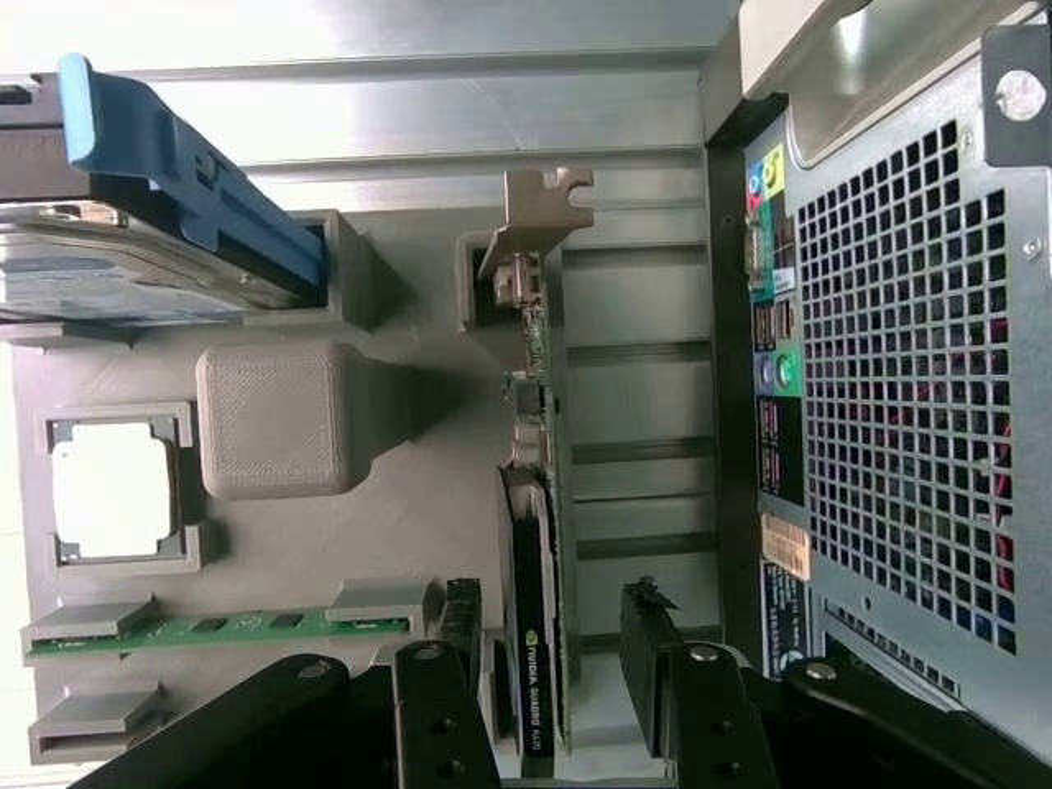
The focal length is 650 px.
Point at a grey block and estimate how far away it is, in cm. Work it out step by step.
Pixel: (298, 415)
Endpoints: (300, 341), (311, 495)
Span in pixels = √((311 − 300)² + (495 − 341)²) = 154 px
True span ≈ 2.8 cm
Distance = focal length × true span / span in pixels = 650 × 2.8 / 154 = 11.8 cm
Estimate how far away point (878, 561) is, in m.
0.171
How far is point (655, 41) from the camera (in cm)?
26.1
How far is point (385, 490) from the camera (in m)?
0.258
